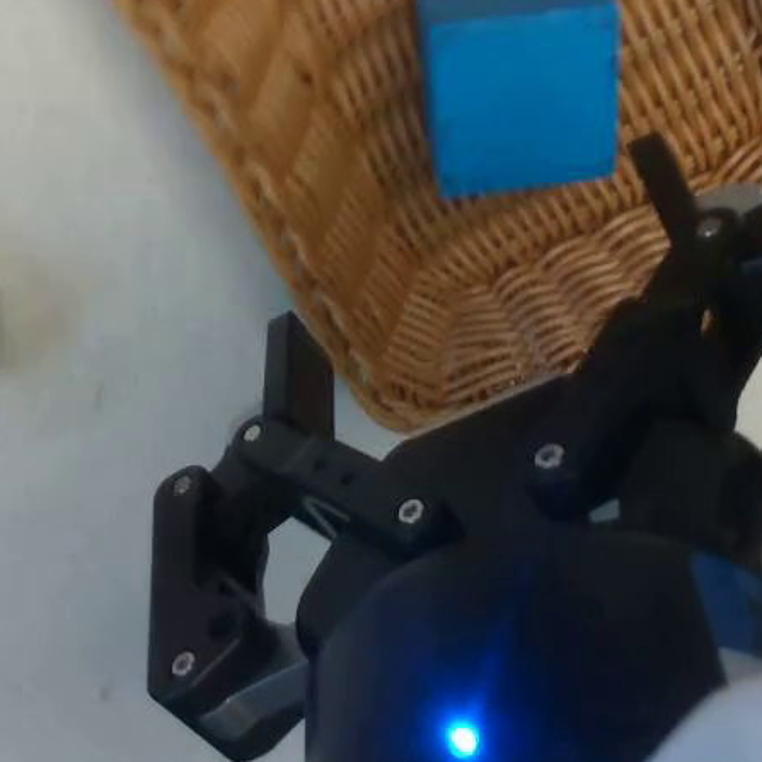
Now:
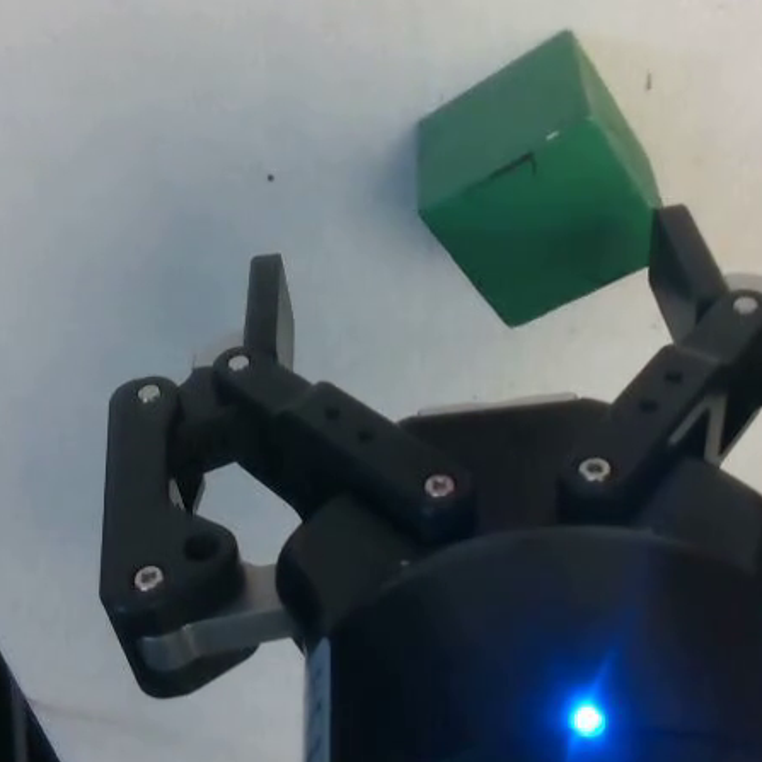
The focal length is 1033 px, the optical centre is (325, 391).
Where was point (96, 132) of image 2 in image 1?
out of view
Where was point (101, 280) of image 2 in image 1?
out of view
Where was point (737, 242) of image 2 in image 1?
[109, 328]
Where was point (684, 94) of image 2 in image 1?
out of view
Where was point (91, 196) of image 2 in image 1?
out of view
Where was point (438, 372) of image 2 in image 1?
out of view
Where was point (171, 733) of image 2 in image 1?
out of view
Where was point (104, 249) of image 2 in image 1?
out of view
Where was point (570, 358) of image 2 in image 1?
[55, 454]
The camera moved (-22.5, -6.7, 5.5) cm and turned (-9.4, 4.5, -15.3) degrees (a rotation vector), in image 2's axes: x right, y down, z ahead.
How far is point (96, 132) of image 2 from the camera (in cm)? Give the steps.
Match in image 1: out of view, so can't triangulate
Estimated depth ~ 31.9 cm
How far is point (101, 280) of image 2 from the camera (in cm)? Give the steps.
Match in image 1: out of view, so can't triangulate
Estimated depth ~ 35.8 cm
